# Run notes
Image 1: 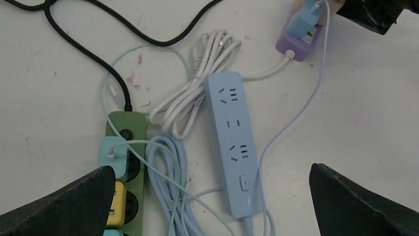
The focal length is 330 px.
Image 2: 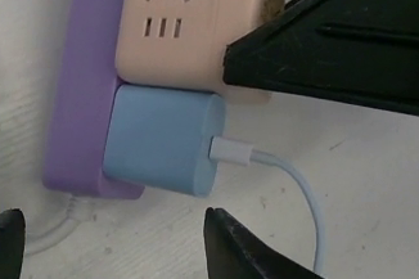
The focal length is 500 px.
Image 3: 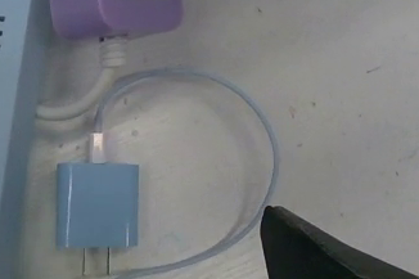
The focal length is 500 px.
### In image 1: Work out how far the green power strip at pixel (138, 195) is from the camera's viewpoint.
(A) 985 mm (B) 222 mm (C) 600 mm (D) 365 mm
D

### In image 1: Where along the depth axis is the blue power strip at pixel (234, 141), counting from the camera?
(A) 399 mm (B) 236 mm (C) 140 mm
A

